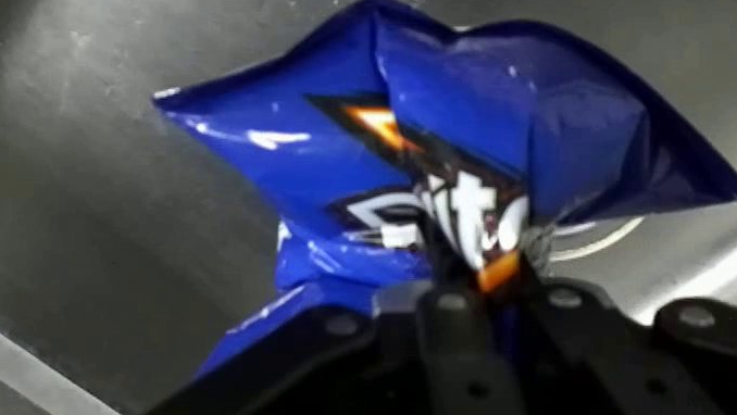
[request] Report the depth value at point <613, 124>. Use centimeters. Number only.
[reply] 14.7
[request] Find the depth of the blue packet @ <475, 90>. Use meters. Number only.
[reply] 0.140
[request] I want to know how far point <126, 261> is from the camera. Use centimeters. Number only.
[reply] 40.1
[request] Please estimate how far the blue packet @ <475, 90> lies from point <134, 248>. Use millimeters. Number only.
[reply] 311
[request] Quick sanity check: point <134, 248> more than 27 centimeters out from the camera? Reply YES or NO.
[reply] YES
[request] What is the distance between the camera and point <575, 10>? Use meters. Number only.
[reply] 0.379
